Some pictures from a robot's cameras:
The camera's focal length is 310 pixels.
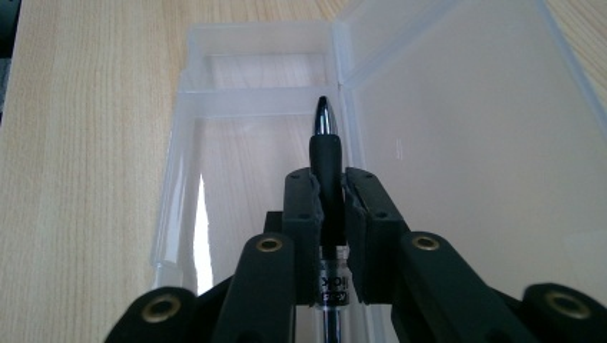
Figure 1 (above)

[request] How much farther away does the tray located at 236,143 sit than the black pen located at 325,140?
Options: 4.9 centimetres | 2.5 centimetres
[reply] 4.9 centimetres
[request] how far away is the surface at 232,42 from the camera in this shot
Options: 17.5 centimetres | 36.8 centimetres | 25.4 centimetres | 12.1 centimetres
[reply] 17.5 centimetres
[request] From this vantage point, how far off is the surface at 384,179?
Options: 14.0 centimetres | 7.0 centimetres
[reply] 14.0 centimetres
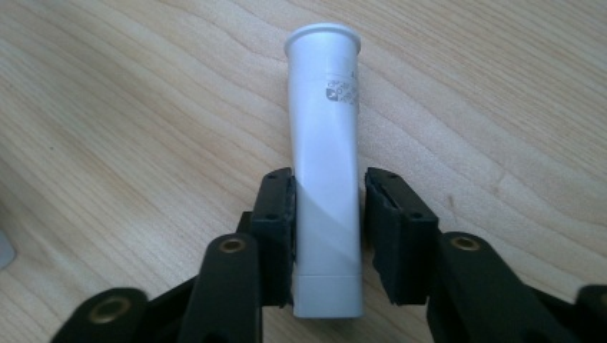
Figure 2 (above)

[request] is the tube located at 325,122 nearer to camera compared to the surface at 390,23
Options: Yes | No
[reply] Yes
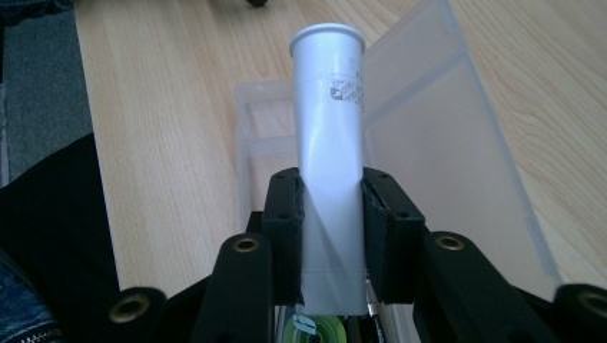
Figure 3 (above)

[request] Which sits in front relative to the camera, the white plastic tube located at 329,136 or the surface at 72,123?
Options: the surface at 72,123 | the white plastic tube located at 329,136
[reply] the white plastic tube located at 329,136
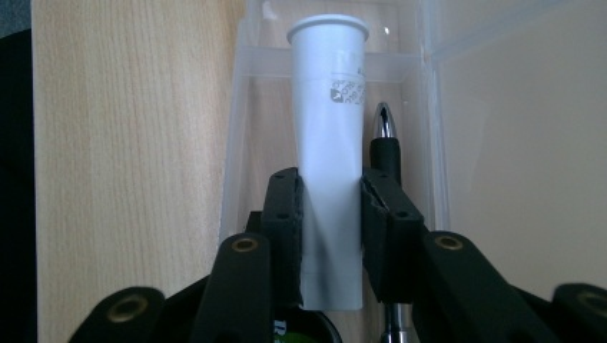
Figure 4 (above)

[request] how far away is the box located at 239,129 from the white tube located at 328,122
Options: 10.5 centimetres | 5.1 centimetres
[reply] 5.1 centimetres
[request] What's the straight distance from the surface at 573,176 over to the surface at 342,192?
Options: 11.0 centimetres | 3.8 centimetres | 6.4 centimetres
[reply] 11.0 centimetres
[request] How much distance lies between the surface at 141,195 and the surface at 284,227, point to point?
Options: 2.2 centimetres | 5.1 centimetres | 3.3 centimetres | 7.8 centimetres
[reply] 7.8 centimetres
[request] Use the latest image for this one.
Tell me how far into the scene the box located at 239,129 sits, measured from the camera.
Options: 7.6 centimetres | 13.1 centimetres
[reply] 13.1 centimetres
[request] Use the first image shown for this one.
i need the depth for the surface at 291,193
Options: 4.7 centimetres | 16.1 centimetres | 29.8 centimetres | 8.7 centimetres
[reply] 8.7 centimetres
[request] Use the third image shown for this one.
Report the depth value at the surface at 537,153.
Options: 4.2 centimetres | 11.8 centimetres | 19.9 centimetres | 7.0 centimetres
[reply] 19.9 centimetres
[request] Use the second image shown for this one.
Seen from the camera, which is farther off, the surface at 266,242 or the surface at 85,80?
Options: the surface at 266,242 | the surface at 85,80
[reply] the surface at 85,80
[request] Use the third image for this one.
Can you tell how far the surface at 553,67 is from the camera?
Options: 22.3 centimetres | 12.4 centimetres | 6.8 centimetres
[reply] 22.3 centimetres
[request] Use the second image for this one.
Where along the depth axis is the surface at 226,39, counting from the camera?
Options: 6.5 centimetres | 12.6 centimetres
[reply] 12.6 centimetres
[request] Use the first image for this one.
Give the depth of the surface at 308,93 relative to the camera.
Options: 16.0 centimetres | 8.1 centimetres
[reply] 16.0 centimetres
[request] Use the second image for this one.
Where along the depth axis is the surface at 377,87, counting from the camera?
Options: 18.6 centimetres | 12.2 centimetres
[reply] 12.2 centimetres
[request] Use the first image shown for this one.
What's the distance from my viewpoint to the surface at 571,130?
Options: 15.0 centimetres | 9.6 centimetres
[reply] 15.0 centimetres
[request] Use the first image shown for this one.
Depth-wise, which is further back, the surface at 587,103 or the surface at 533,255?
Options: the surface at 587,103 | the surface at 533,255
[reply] the surface at 587,103
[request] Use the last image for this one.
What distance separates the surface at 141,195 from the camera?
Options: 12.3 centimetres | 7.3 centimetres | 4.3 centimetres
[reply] 12.3 centimetres
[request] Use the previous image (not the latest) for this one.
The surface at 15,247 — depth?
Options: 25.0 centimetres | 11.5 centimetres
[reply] 25.0 centimetres
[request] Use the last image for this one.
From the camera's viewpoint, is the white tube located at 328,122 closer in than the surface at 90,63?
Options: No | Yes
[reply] Yes
